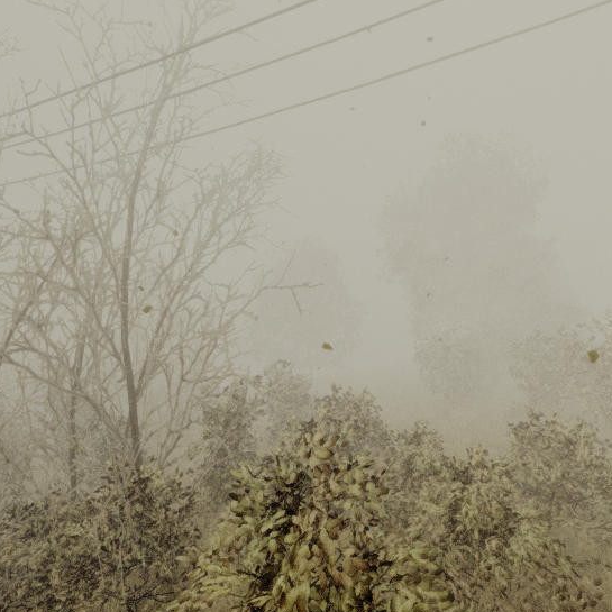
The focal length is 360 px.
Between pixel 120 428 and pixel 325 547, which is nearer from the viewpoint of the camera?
pixel 325 547

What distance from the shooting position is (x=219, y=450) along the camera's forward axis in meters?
8.88

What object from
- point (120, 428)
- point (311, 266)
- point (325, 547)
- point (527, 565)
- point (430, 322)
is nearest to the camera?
point (325, 547)

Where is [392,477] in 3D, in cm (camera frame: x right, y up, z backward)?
(175, -347, -758)

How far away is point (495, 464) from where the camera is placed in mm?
6014

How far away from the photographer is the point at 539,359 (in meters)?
15.8

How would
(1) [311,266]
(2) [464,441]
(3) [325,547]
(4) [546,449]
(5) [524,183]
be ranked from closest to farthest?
1. (3) [325,547]
2. (4) [546,449]
3. (2) [464,441]
4. (5) [524,183]
5. (1) [311,266]

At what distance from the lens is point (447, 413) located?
17.8 meters

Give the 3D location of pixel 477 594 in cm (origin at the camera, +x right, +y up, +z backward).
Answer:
(261, -437, -580)

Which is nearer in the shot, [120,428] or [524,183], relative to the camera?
[120,428]

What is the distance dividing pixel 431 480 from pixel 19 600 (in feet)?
24.1

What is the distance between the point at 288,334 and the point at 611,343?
28405mm

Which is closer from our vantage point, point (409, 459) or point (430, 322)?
point (409, 459)

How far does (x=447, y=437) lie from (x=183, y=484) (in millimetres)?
9729

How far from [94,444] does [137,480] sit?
7.18 metres

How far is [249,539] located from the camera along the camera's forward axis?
11.4 feet

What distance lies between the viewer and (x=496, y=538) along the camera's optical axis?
5303 mm

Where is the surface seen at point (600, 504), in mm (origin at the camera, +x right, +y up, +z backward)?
(5208, -3500, -6696)

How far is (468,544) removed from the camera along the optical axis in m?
5.35
